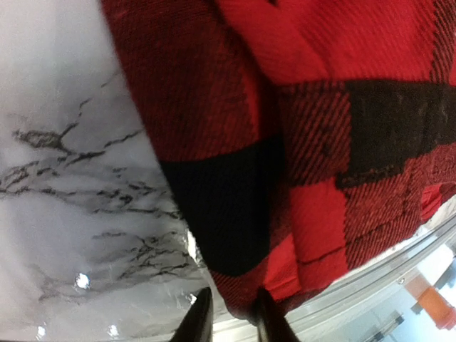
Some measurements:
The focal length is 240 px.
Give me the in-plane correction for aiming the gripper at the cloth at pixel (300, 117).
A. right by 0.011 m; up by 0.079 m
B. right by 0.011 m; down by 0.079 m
A.
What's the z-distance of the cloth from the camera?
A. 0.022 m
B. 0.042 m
B.
